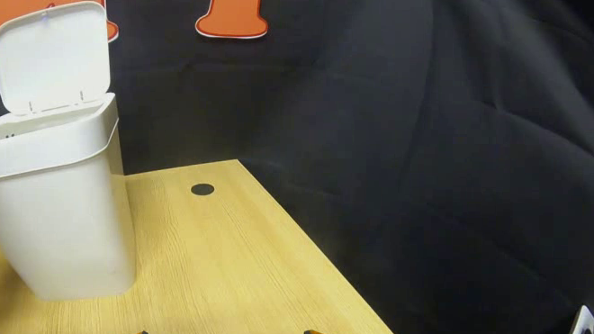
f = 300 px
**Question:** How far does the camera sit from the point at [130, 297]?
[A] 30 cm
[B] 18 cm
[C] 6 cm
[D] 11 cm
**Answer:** A

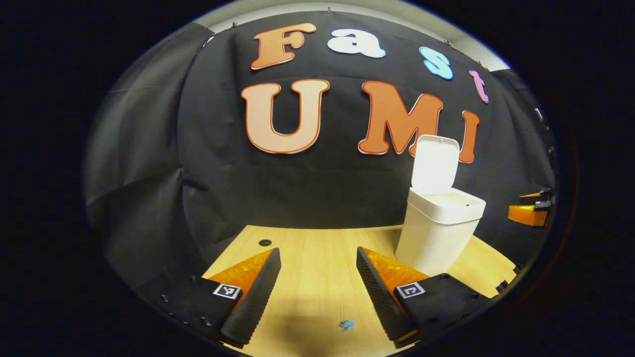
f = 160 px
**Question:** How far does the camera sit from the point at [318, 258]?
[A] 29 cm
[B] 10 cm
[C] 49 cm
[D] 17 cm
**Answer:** C

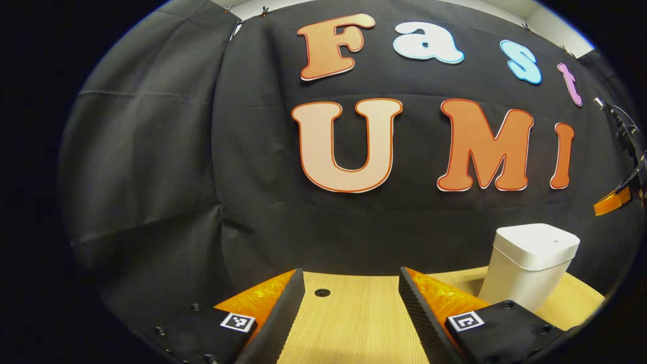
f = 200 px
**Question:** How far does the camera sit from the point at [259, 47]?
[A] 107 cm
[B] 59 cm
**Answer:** B

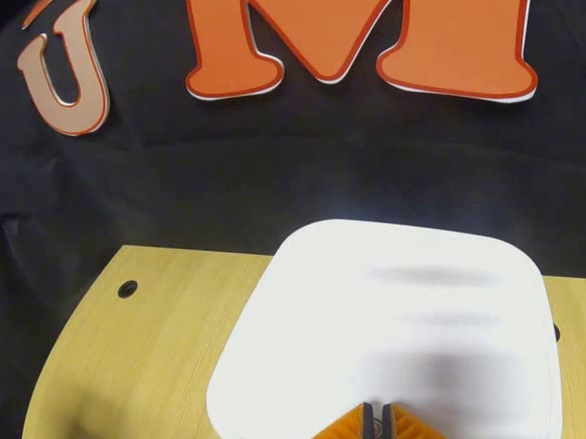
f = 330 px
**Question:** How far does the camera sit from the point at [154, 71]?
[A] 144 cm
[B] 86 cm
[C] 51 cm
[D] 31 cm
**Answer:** D

